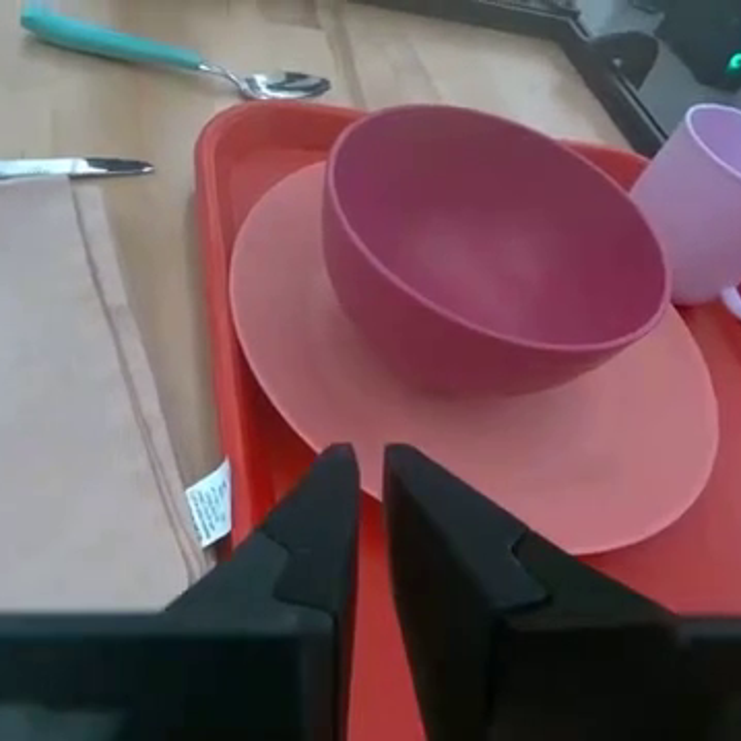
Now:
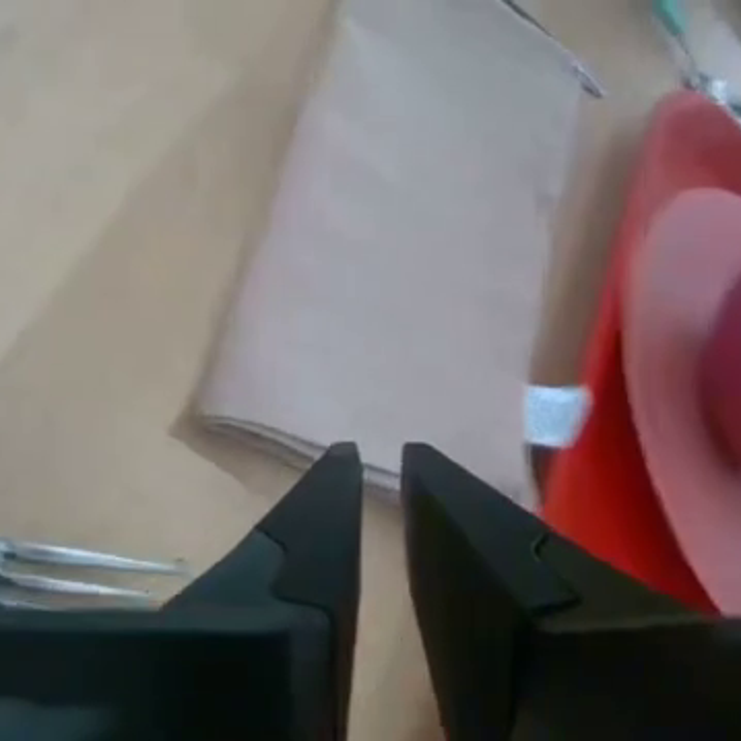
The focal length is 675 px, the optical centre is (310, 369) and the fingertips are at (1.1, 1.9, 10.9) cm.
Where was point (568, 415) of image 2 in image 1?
[226, 489]
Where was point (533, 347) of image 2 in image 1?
[171, 449]
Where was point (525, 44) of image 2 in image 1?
[10, 196]
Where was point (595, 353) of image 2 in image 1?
[230, 392]
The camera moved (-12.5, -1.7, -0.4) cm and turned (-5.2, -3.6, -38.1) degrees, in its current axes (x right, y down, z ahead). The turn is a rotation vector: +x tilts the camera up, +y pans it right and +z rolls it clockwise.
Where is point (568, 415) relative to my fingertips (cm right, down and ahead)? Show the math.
Same point in image 1: (226, 489)
Lens distortion: small
Corrected for the turn = (226, 489) rotated by (5.2, 3.6, 38.1) degrees = (231, 368)
Shift in x = 231 - 568 = -337 px
Pixels from centre = 231 - 310 = -79 px
Depth = (focal length * move right - pixels from centre * move ahead) / shift = (675 * (-12.5) - (-79) * (-0.4)) / (-337) = (-8437.5 - 31.6) / (-337) = -8469.1 / (-337) = 25.1 cm
Right of the camera = (x - centre x) * depth / focal length = (568 - 310) * 25.1 / 675 = 9.6 cm
Down from the camera = (y - centre y) * depth / focal length = (415 - 369) * 25.1 / 675 = 1.7 cm
Offset = (right, down, depth) - fingertips = (9.6, 1.7, 25.1) - (1.1, 1.9, 10.9) = (8.5, -0.2, 14.2) cm
If I closed now, would that point be between the fingertips? no
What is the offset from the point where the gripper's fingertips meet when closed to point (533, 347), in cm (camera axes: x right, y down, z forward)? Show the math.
Same point in image 1: (171, 449)
Lens distortion: small
Corrected for the turn = (171, 449) rotated by (5.2, 3.6, 38.1) degrees = (212, 303)
Shift in x = 212 - 533 = -321 px
Pixels from centre = 212 - 310 = -98 px
Depth = (focal length * move right - pixels from centre * move ahead) / shift = (675 * (-12.5) - (-98) * (-0.4)) / (-321) = (-8437.5 - 39.2) / (-321) = -8476.7 / (-321) = 26.4 cm
Right of the camera = (x - centre x) * depth / focal length = (533 - 310) * 26.4 / 675 = 8.7 cm
Down from the camera = (y - centre y) * depth / focal length = (347 - 369) * 26.4 / 675 = -0.9 cm
Offset = (right, down, depth) - fingertips = (8.7, -0.9, 26.4) - (1.1, 1.9, 10.9) = (7.6, -2.8, 15.5) cm
If I closed now, would that point be between the fingertips? no
